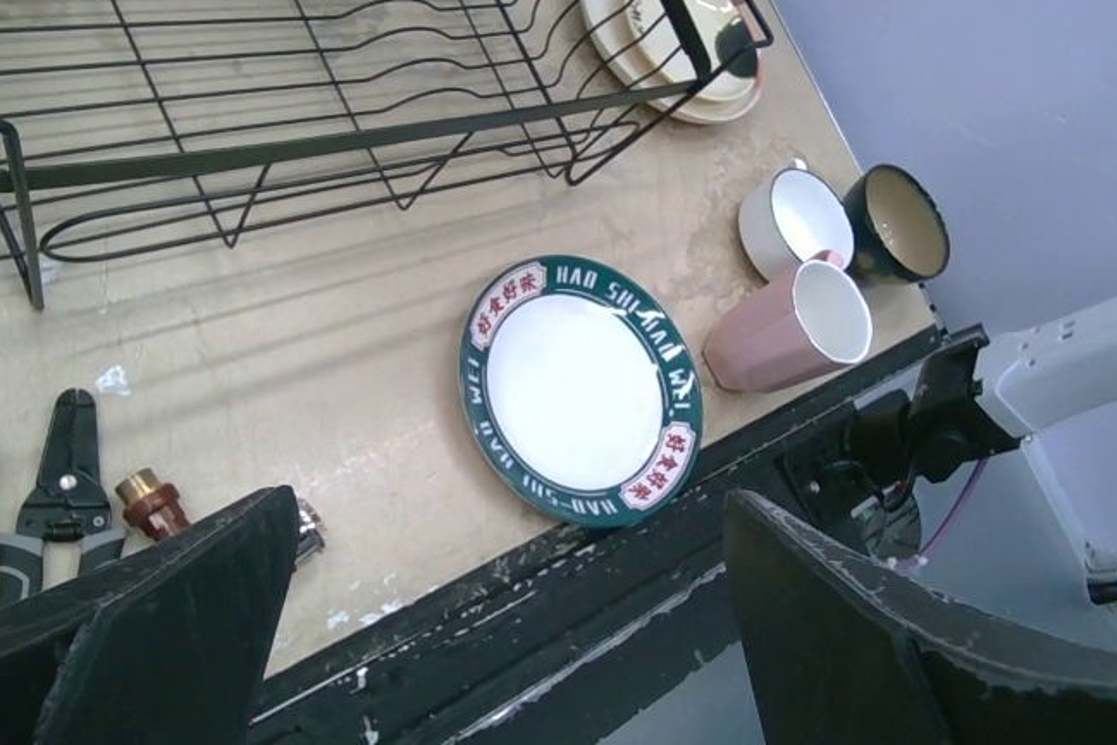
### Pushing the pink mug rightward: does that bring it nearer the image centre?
no

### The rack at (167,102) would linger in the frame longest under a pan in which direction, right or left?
left

